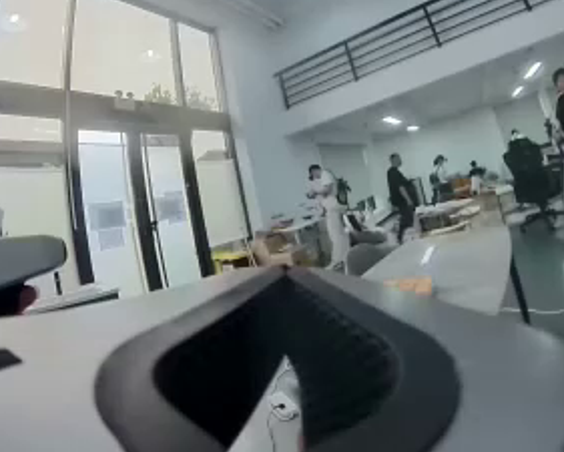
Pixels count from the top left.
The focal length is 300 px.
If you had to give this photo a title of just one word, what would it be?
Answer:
Workshop
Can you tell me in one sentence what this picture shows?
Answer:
A dark gripper is in front of a pale tabletop in a bright, high-ceilinged room, with several people standing or working among cluttered tables in the background.
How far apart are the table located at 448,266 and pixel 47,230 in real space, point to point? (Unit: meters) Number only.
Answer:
3.39
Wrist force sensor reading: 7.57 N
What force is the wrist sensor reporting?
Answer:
The wrist sensor is reporting 7.57 N.
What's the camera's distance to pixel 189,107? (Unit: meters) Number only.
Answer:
4.09
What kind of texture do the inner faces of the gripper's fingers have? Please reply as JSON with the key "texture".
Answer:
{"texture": "ridged"}
